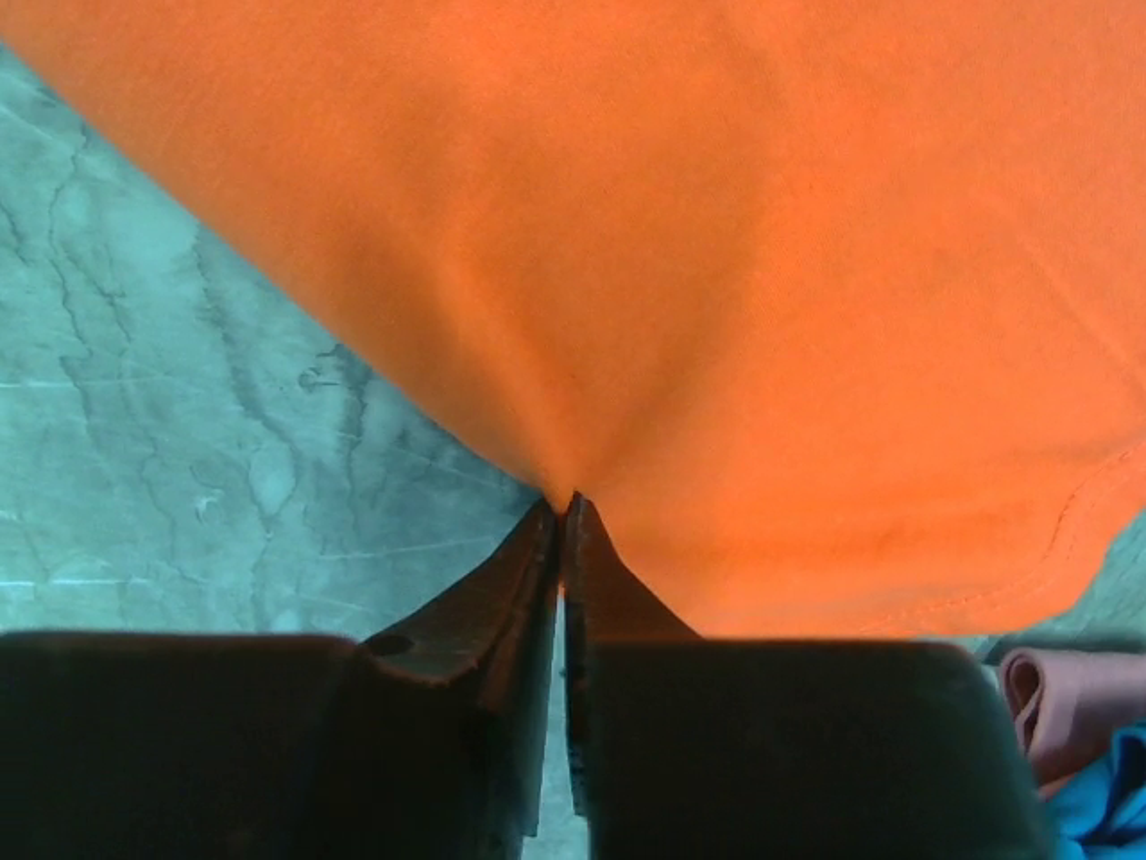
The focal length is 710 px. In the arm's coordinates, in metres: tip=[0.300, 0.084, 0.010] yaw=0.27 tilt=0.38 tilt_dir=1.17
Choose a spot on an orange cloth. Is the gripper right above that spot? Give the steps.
Orange cloth: at (778, 276)
Spot straight below the gripper: (560, 510)
Error right in the picture ≈ 0.041 m
Error up in the picture ≈ 0.049 m
Picture right, in the arm's axes = (cos(yaw), sin(yaw)) = (cos(0.27), sin(0.27)) = (0.964, 0.267)
Picture up, in the arm's axes = (-sin(yaw), cos(yaw)) = (-0.267, 0.964)
Move = error right × picture right + error up × picture up = 0.041 × (0.964, 0.267) + 0.049 × (-0.267, 0.964) = (0.026, 0.058) m
Target = tip + move = (0.300, 0.084) + (0.026, 0.058) = (0.326, 0.142) m
Distance to move = √(0.026² + 0.058²) = 0.064 m
Lined up (within 0.02 m)? 0.064 ≥ 0.02, so no
